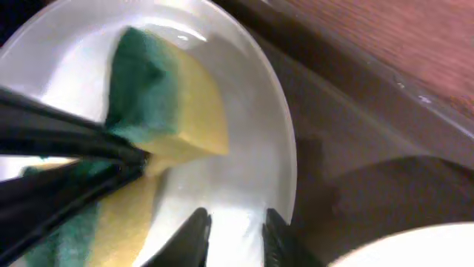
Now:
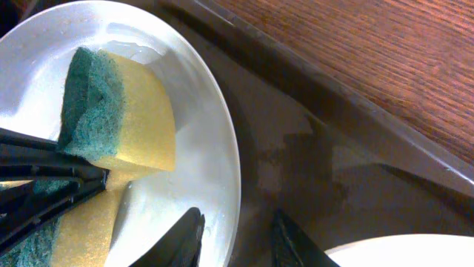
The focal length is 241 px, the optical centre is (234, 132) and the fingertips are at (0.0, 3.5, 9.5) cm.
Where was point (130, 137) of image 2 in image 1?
[190, 116]
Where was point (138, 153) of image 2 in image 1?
[197, 133]
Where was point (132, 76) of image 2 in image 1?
[183, 58]
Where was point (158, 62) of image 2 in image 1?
[200, 49]
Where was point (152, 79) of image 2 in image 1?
[198, 64]
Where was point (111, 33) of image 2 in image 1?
[150, 15]
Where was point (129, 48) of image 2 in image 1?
[169, 32]
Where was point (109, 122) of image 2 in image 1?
[170, 99]
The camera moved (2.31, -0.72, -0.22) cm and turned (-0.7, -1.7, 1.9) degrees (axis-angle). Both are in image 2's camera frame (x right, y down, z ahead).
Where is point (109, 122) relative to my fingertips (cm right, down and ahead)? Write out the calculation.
In image 1: (170, 99)
Lens distortion: small
Without the rotation = (170, 99) rotated by (0.7, 1.7, -1.9) degrees = (176, 98)
Parallax in x = 176 - 109 = 67 px
Pixels from centre = 176 - 234 = -58 px
Depth = (focal length * move right - pixels from centre * move ahead) / parallax = (241 * 2.31 - (-58) * (-0.22)) / 67 = (556.71 - 12.76) / 67 = 543.95 / 67 = 8.1 cm
Right of the camera = (x - centre x) * depth / focal length = (109 - 234) * 8.1 / 241 = -4.2 cm
Down from the camera = (y - centre y) * depth / focal length = (122 - 132) * 8.1 / 241 = -0.3 cm
From the fingertips = (right, down, depth) - fingertips = (-4.2, -0.3, 8.1) - (0.0, 3.5, 9.5) = (-4.2, -3.8, -1.4) cm
If I closed now, would that point be between the fingertips? no
